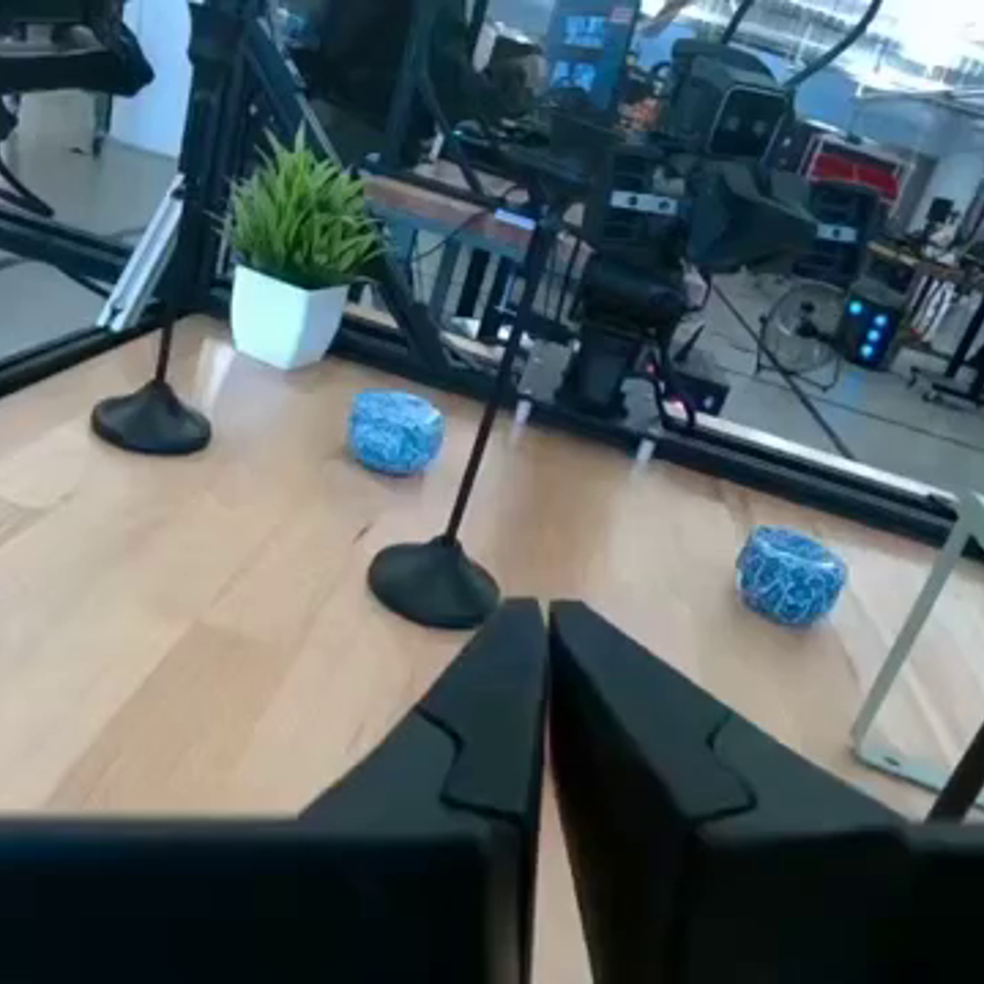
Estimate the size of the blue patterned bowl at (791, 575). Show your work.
Real size ≈ 6.1 cm
Edges: (740, 553), (836, 601)
Apparent size = √((836 - 740)² + (601 - 553)²) = 107 px
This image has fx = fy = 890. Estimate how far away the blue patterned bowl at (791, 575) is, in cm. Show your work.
Distance = focal length · real size / apparent size = 890 · 6.1 / 107 = 50.7 cm
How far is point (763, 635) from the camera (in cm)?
51.2
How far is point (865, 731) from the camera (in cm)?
42.7
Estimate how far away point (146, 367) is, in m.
0.619
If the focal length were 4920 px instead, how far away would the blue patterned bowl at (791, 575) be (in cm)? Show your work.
Distance = focal length · real size / apparent size = 4920 · 6.1 / 107 = 280.5 cm
